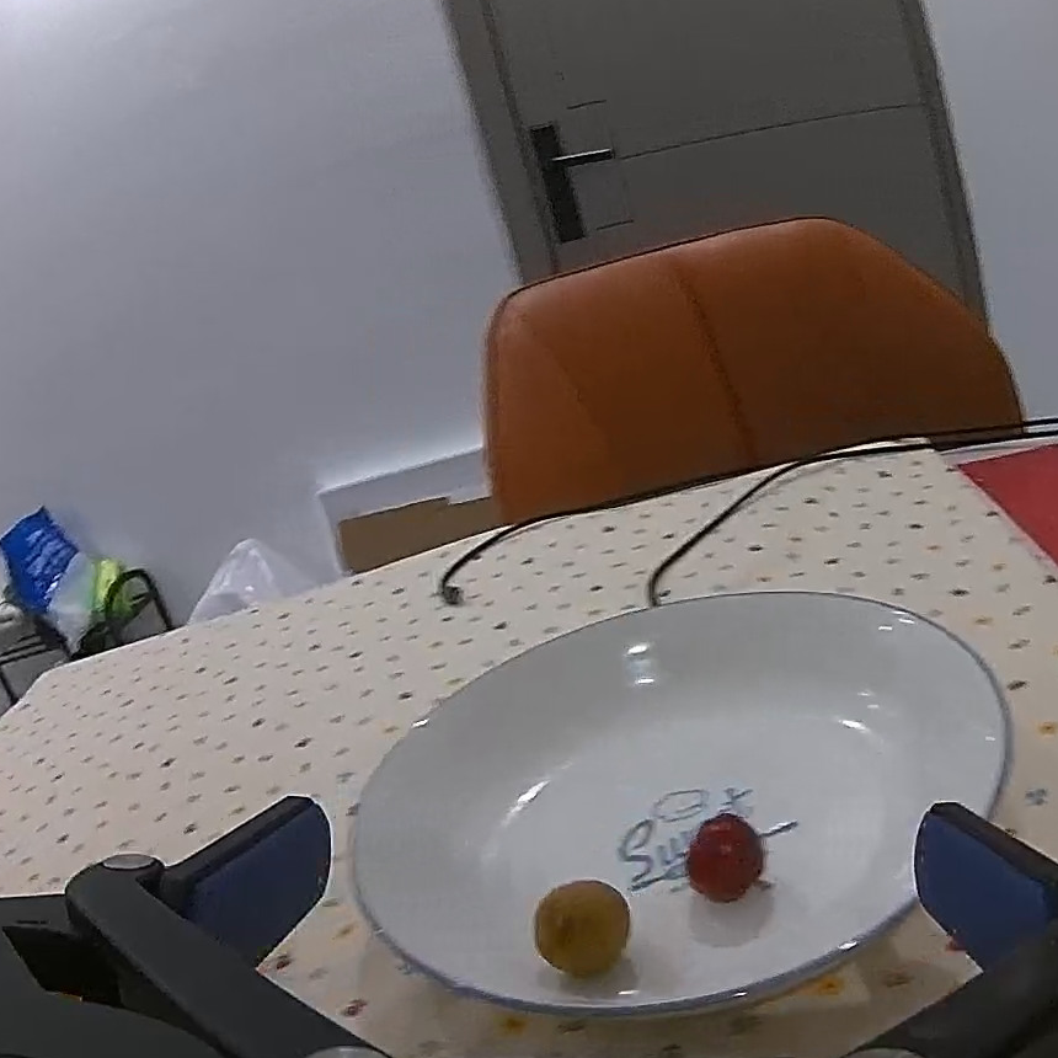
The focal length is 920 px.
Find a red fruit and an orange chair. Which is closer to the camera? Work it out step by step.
Red fruit: at (726, 855), depth ≈ 24.7 cm
Orange chair: at (747, 361), depth ≈ 76.8 cm
Compare the depths: 24.7 < 76.8
Closer to the camera: red fruit
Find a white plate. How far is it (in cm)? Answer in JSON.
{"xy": [898, 684], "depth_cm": 30.0}
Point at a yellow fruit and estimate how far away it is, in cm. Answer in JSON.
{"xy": [583, 923], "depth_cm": 22.9}
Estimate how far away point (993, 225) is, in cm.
151.0
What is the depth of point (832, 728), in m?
0.313
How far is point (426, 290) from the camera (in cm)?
167.1
